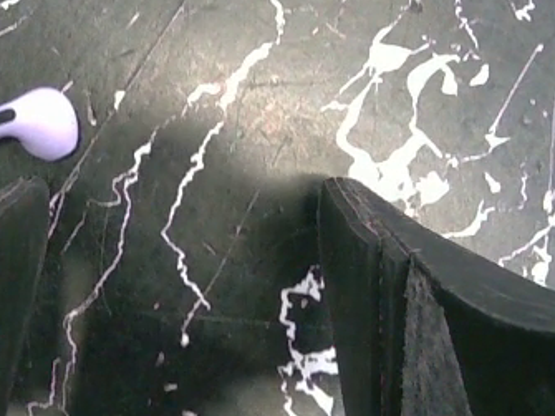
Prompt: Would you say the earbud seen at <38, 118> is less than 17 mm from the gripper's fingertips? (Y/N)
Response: N

